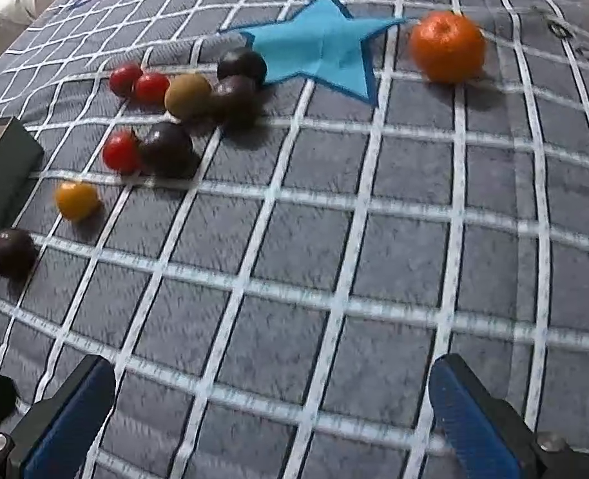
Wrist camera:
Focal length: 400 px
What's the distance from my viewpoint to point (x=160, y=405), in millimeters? Around 136mm.
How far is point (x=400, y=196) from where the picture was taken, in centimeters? I'd estimate 15.9cm.
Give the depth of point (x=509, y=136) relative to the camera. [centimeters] About 16.2cm from the camera.
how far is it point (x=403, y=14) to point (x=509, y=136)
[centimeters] Approximately 11.6cm.
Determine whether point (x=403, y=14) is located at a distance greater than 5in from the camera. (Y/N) Y
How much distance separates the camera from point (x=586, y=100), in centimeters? It's 16.6cm away.
